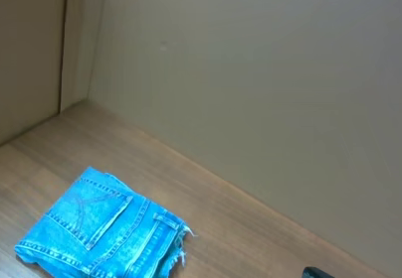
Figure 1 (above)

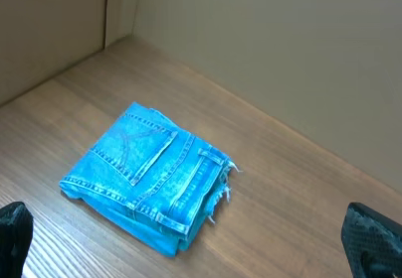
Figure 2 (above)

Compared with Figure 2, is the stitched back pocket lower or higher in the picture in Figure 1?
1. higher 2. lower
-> 2.
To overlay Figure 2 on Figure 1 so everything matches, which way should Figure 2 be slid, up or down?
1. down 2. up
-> 1.
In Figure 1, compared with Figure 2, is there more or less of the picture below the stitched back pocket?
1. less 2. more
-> 1.
